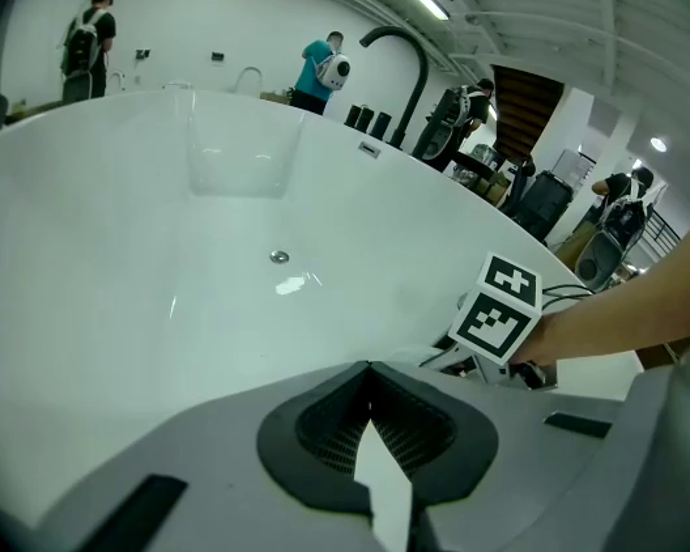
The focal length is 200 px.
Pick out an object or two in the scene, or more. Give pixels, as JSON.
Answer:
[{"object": "black curved faucet", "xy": [422, 72]}]

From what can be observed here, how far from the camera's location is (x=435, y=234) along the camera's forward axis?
361 millimetres

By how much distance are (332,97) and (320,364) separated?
12.011 feet

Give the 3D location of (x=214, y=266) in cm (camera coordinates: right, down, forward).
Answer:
(-38.8, -2.6, 54.2)

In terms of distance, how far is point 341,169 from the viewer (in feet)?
1.986

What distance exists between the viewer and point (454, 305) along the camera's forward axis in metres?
0.334

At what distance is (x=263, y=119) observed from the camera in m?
0.772

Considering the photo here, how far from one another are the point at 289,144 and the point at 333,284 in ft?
2.551

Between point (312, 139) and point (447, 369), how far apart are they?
0.959 meters

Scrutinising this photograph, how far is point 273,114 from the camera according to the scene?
2.567ft

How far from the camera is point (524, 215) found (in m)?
1.416

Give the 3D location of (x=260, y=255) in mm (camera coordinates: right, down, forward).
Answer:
(-284, -66, 645)

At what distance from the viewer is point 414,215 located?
0.398 meters

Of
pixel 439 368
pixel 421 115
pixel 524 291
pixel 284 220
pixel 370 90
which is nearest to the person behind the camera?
pixel 524 291

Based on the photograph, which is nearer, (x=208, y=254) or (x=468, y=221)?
(x=468, y=221)

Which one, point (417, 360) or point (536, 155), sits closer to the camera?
point (417, 360)

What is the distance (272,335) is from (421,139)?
593 mm

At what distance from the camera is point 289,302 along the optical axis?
55.3cm
